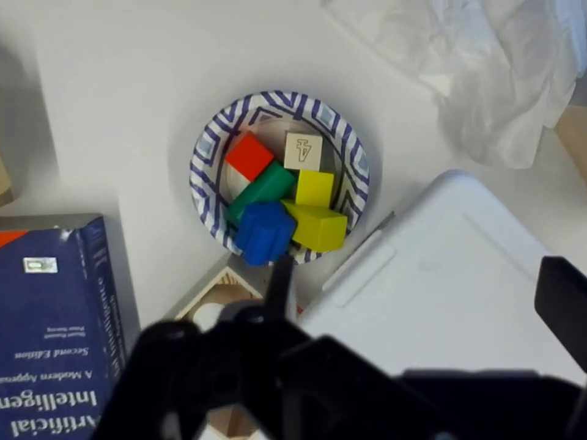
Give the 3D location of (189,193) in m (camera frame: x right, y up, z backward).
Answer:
(-0.098, 0.025, -0.437)

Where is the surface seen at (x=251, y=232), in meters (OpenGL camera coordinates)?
(-0.036, -0.011, -0.392)

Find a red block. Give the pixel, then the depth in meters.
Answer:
(249, 155), 0.405 meters

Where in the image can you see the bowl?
(203, 174)

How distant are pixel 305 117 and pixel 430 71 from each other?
0.115 m

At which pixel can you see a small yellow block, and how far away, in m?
(315, 189), 0.405 m

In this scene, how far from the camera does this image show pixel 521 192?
42.6cm

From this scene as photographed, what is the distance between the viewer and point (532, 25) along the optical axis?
0.349 meters

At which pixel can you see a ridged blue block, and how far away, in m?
[266, 232], 0.387 m

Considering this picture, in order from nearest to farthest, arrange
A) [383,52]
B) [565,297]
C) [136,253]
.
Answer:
[565,297]
[383,52]
[136,253]

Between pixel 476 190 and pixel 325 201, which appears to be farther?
pixel 325 201

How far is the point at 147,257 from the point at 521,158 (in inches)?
14.15

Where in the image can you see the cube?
[303, 150]

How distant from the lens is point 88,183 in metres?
0.436

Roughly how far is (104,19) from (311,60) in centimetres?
17.9

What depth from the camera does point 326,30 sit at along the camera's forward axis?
39.3cm

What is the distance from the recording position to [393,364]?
1.113ft

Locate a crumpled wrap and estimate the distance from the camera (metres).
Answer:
[493, 86], 0.375 metres

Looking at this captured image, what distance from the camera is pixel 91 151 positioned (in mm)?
429

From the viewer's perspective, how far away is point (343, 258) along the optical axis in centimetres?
45.2

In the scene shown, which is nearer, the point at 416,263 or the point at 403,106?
the point at 416,263

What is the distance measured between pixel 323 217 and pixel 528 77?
0.206 meters

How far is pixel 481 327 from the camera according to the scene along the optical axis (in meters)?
0.327
